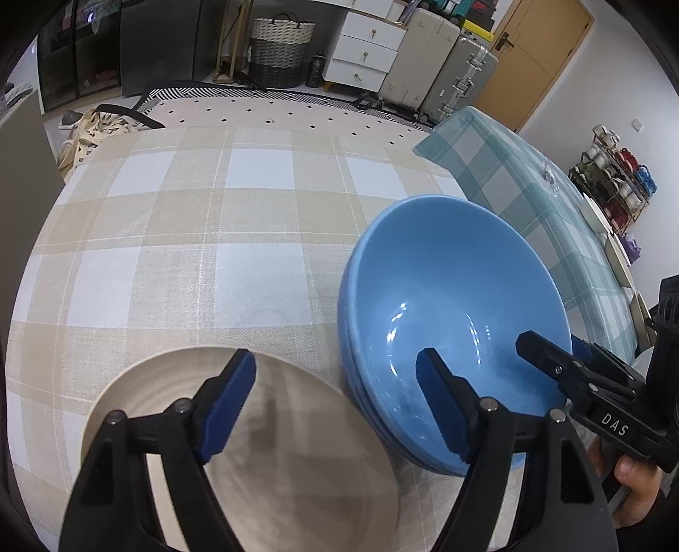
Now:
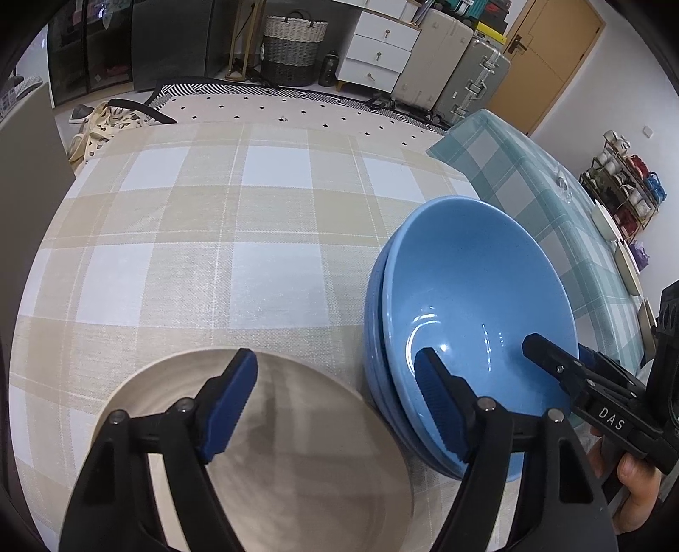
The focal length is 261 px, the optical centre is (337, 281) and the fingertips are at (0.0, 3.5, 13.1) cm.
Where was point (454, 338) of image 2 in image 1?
[437, 334]
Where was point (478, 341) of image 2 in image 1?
[465, 332]
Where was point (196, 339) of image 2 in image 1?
[182, 339]
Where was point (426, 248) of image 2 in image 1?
[403, 244]
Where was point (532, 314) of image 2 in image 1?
[522, 308]
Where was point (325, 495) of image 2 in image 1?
[321, 495]
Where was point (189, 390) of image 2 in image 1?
[176, 388]
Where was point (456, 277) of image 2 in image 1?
[437, 272]
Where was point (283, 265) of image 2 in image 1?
[265, 265]
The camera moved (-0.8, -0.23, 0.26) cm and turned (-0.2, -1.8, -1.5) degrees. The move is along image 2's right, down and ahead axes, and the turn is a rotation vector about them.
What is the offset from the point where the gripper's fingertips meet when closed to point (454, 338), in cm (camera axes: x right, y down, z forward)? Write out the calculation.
Same point in image 1: (437, 334)
Lens distortion: small
With the camera's turn undone = (437, 334) rotated by (0.2, 1.8, 1.5) degrees = (445, 336)
Disparity in x = 445 − 454 = -9 px, too small to triangulate
Depth ≈ 17.8 cm
Right of the camera ≈ 8.8 cm
Down from the camera ≈ 4.3 cm
From the fingertips = (right, down, depth) − fingertips = (8.8, 4.3, 17.8) − (0.0, 3.5, 13.1) = (8.8, 0.8, 4.7) cm
Between the fingers? no
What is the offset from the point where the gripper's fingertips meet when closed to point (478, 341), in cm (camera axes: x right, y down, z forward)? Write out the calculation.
Same point in image 1: (465, 332)
Lens distortion: too large to triangulate
Depth ≈ 17.8 cm
Right of the camera ≈ 11.1 cm
Down from the camera ≈ 4.7 cm
From the fingertips = (right, down, depth) − fingertips = (11.1, 4.7, 17.8) − (0.0, 3.5, 13.1) = (11.1, 1.2, 4.7) cm
Between the fingers? no
